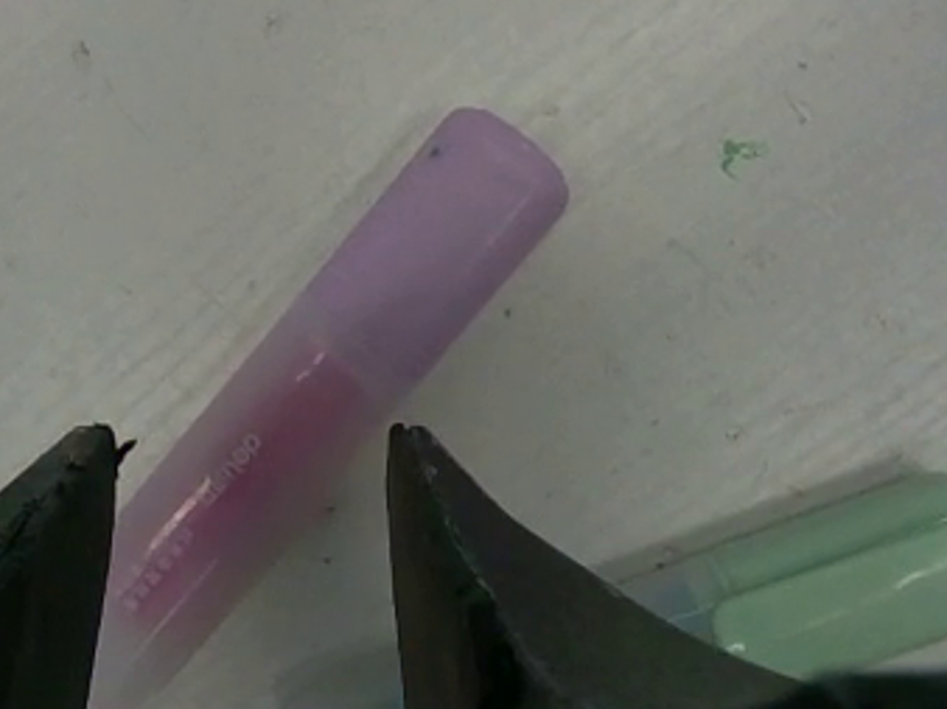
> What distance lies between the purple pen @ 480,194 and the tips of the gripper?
0.057 m.
